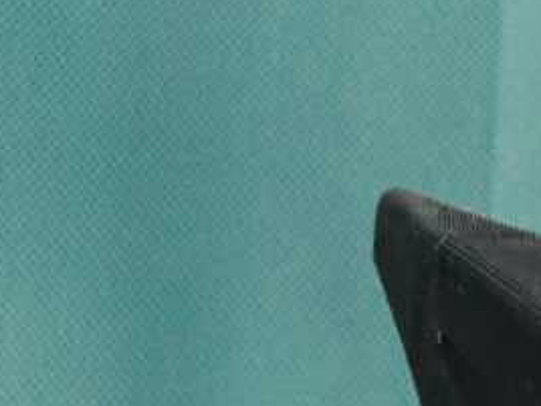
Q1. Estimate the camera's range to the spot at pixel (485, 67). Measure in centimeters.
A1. Roughly 25.0 cm.

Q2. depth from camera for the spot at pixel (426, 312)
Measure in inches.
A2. Roughly 5.8 in.

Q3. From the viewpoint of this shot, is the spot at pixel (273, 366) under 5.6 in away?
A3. Nope.

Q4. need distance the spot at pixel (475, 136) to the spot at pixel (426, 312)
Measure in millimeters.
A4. Roughly 107 mm.

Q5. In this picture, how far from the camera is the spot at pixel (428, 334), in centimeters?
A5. Roughly 14.7 cm.

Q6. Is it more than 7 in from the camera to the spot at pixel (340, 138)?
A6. Yep.

